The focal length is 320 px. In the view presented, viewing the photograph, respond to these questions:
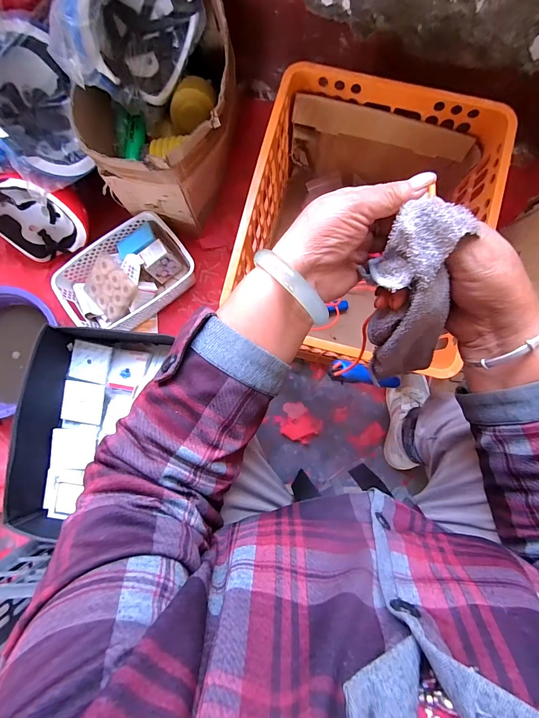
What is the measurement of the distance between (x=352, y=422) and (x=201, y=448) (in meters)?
0.601

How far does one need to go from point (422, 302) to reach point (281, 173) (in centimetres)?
57.7

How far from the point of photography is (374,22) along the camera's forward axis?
630mm

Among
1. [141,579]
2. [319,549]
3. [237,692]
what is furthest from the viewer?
[319,549]

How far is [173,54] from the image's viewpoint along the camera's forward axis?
0.634m

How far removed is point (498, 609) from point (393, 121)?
0.724 metres

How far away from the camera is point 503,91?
2.328 ft

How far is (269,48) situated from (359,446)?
933 millimetres

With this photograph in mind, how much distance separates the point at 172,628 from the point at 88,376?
0.682 meters

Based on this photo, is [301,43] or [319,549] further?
[301,43]

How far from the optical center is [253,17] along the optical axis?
66.7 cm

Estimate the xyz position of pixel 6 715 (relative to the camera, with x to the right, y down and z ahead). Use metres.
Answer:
(-0.107, 0.145, 0.131)

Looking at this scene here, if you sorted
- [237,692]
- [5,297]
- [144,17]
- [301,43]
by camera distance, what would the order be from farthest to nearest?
[5,297]
[301,43]
[144,17]
[237,692]

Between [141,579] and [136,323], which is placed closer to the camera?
[141,579]

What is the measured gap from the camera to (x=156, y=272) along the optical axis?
748 millimetres

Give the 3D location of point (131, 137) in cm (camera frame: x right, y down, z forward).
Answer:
(-29.5, -47.3, 68.7)

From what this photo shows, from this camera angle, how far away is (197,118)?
665mm

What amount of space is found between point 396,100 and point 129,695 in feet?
2.612

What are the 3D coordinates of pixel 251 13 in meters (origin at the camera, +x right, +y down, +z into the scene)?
(-0.038, -0.709, 0.660)

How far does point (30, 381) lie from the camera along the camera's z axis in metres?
0.628

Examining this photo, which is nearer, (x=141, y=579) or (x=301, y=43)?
(x=141, y=579)

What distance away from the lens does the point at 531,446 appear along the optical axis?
246mm

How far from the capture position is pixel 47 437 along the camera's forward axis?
68.6cm
